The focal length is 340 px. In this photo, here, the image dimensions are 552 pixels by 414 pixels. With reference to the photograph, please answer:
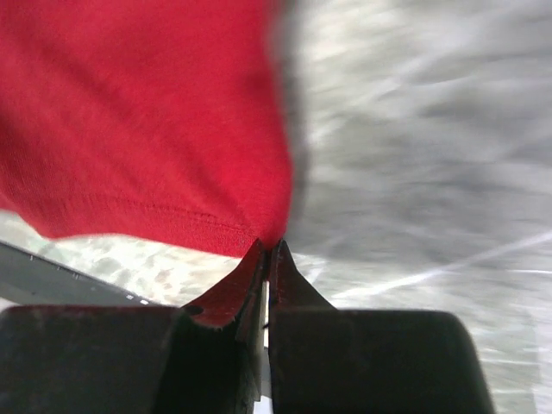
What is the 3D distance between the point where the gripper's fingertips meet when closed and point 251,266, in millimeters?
40

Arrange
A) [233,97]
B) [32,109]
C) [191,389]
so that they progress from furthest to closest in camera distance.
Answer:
[32,109] → [233,97] → [191,389]

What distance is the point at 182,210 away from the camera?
147mm

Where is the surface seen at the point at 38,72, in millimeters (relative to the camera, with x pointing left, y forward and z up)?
(82, 113, 45)

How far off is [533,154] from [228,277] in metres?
0.092

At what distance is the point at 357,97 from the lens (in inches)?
3.65

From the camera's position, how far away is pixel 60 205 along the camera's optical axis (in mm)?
169

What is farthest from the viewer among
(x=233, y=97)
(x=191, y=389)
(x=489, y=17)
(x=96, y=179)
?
(x=96, y=179)

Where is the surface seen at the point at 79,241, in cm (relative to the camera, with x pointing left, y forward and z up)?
(12.2, 20.1, -2.2)

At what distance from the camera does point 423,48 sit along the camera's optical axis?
8.0 centimetres

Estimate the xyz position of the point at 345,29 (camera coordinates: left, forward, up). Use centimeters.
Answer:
(-1.5, 8.1, 4.2)

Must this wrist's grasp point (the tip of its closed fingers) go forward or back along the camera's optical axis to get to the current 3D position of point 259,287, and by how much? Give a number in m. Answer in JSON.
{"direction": "back", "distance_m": 0.057}

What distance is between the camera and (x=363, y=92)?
9.1 cm

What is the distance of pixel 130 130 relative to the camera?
0.121 metres

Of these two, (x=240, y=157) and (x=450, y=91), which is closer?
(x=450, y=91)

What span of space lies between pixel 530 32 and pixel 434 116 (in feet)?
0.086

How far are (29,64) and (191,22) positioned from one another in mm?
65

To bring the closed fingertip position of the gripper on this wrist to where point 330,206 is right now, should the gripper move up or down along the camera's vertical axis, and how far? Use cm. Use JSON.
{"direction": "up", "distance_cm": 1.8}

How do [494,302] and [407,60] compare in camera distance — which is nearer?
[407,60]

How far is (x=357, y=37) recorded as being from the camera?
8.2 cm

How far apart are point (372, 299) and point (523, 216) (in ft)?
0.262

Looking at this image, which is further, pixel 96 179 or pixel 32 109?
pixel 96 179

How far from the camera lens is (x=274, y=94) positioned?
0.097m

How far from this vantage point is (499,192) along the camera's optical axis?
0.103m

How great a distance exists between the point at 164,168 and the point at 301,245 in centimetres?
6.5

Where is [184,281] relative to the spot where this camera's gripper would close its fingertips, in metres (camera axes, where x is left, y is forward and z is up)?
(0.054, 0.054, -0.027)

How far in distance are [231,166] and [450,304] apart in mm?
115
